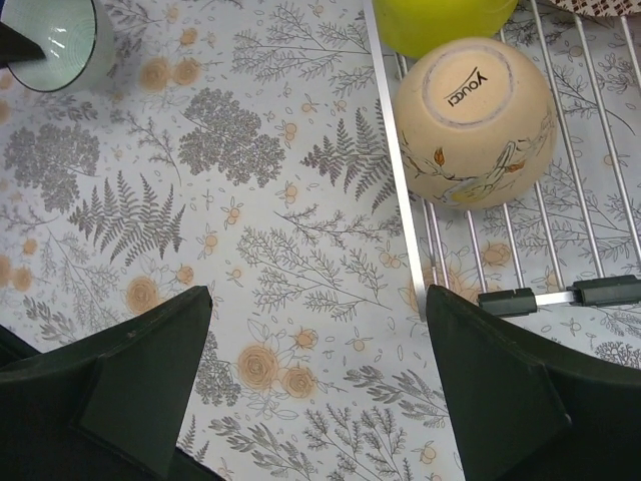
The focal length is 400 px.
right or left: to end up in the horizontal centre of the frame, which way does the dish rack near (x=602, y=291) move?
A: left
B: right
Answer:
A
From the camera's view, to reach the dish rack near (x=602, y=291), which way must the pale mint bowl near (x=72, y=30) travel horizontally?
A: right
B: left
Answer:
A
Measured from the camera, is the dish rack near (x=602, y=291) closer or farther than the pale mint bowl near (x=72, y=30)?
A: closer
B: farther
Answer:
A
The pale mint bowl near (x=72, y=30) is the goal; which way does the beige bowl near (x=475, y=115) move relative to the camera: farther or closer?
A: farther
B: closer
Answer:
A
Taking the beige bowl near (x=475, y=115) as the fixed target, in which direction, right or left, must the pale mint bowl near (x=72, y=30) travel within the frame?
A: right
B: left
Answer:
A
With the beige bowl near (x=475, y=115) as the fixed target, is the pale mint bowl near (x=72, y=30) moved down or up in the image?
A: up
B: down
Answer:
B
